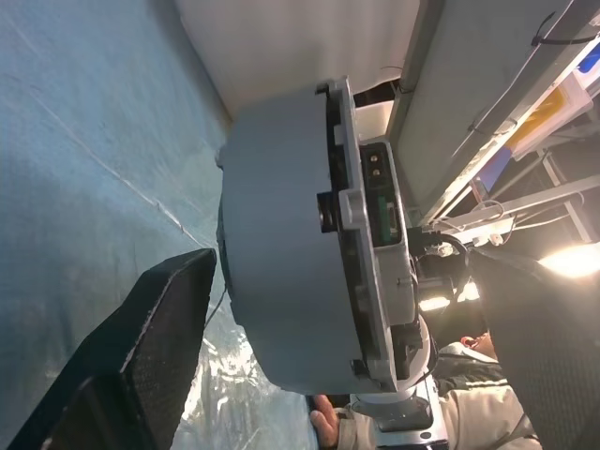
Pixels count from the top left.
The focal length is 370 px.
Would you say the point at <118, 238> sits under 3 in away from the camera?
no
I'd like to know the distance between the point at <277, 243> and the person at <322, 427>. No need to be exact.
31 in
Tell me how far into the scene the person at <322, 427> sits, measured from the camera. No need to be exact.
Approximately 30 in.
How far does the camera sit from the point at <217, 372>? No need to be exact.
It's roughly 10 in from the lens.
Which has the larger depth value, the point at <300, 339> or the point at <90, 258>?
The point at <90, 258> is deeper.
Going by depth from the camera, is the point at <150, 400> the nearer one relative to the point at <328, 98>?
yes
